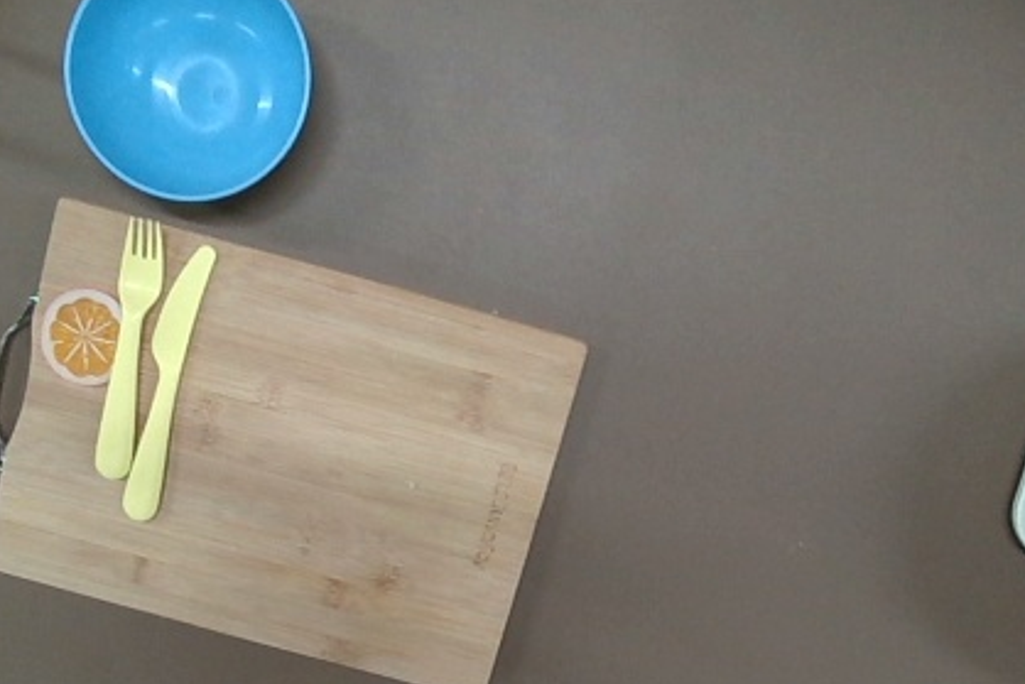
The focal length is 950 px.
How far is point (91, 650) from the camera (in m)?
0.62
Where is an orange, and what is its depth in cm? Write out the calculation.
Position in the image: (82, 322)
Edges: (80, 290), (80, 383)
Size in the image = 383 - 290 = 93 px
True size ≈ 5.6 cm
Distance from the camera = focal length * true size / size in the image = 950 * 5.6 / 93 = 57.2 cm
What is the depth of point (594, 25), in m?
0.56
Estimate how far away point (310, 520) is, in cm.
59.1
